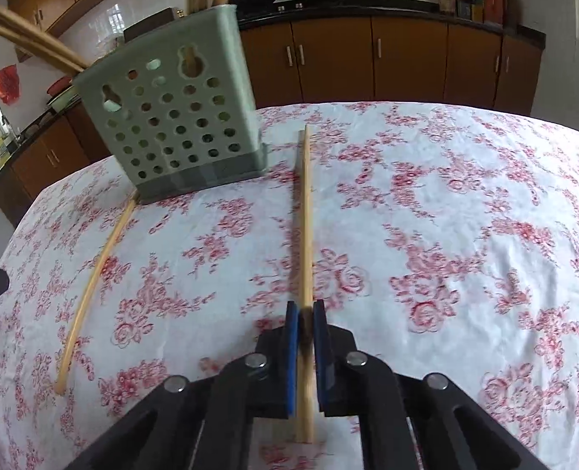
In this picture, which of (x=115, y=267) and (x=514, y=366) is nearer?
(x=514, y=366)

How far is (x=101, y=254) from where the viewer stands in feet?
0.58

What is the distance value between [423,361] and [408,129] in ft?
0.73

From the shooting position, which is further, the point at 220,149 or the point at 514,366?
the point at 220,149

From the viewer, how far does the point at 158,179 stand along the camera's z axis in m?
0.20

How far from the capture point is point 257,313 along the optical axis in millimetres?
131

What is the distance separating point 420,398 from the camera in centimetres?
5.7

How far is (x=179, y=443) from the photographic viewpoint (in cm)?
4.5

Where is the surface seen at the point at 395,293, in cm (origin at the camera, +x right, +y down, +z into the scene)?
(5.4, 3.0, 12.4)

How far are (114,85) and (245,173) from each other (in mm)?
131

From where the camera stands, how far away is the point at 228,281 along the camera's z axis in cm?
14.7

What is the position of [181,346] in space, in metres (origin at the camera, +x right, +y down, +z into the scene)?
(-0.059, 0.059, 0.124)

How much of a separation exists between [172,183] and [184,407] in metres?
0.19

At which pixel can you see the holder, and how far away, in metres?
(178, 124), 0.169 metres

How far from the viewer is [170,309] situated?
140 mm

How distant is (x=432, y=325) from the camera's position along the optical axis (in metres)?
0.11

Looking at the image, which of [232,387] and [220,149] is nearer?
[232,387]

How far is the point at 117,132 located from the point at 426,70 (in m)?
1.40
